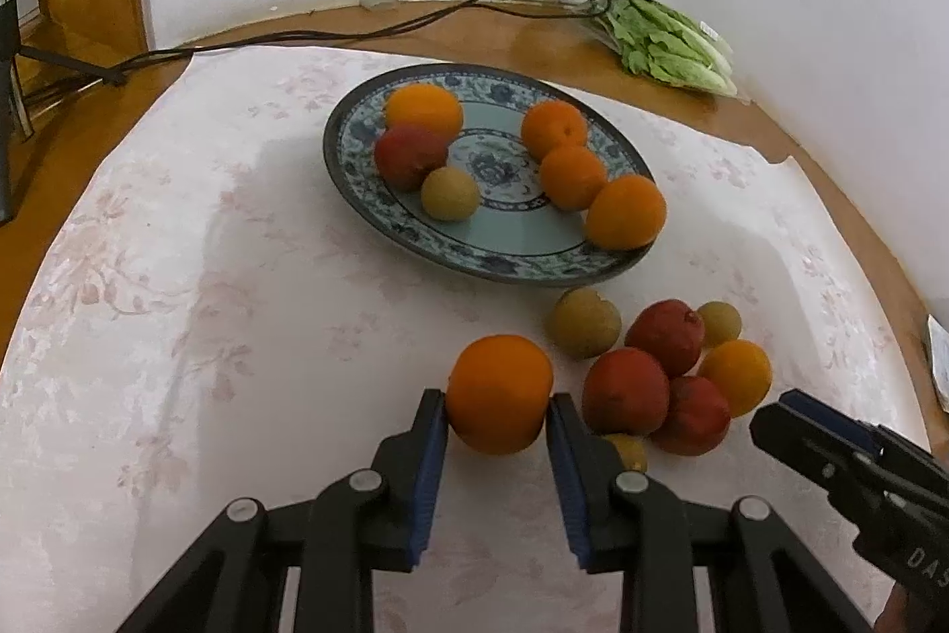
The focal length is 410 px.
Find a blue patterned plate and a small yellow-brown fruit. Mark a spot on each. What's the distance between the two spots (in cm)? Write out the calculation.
Blue patterned plate: at (519, 239), depth ≈ 18.3 cm
Small yellow-brown fruit: at (583, 321), depth ≈ 14.7 cm
Difference in the image plane ≈ 4.0 cm
Depth difference = 18.3 - 14.7 = 3.6 cm
Total distance = √(difference in the image plane² + depth difference²) = √(4.0² + 3.6²) = 5.4 cm
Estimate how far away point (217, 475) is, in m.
0.101
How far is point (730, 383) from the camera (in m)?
0.145
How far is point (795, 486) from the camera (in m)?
0.152
